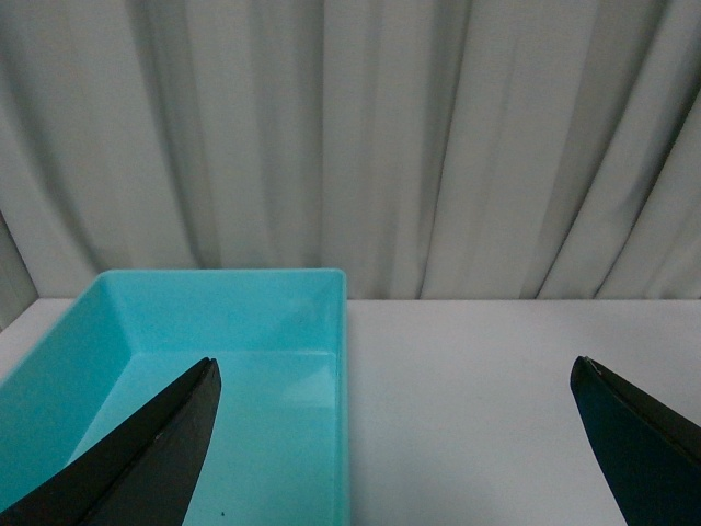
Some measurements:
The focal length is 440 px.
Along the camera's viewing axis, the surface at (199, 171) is 46.5 centimeters out.
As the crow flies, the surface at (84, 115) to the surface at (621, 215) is 59.0 centimeters.
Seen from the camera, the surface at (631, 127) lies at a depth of 43.9 centimeters.
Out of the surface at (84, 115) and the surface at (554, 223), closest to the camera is the surface at (84, 115).
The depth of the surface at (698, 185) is 47.4 centimeters.
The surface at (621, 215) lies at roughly 50.8 centimeters from the camera.
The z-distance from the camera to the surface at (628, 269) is 55.4 centimeters.
